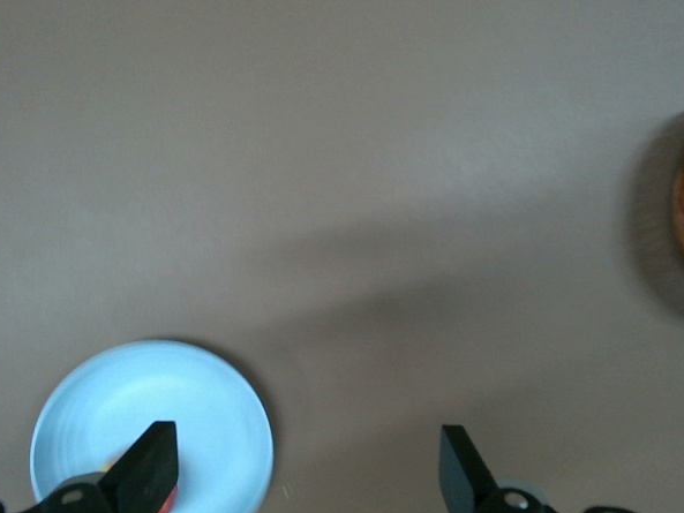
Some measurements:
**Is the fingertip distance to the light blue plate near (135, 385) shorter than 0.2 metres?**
no

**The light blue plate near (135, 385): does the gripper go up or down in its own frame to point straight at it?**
down

